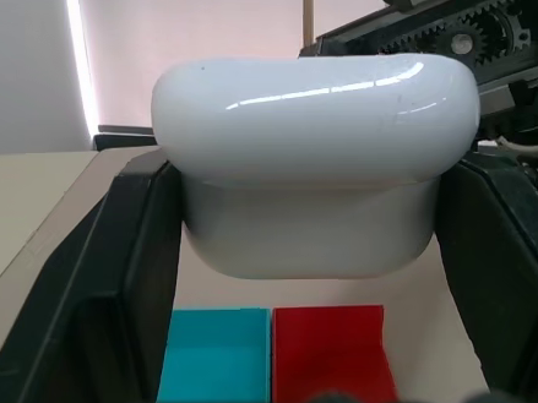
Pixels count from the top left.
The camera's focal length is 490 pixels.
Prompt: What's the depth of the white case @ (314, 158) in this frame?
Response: About 7.6 cm.

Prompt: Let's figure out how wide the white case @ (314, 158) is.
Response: About 4.5 cm.

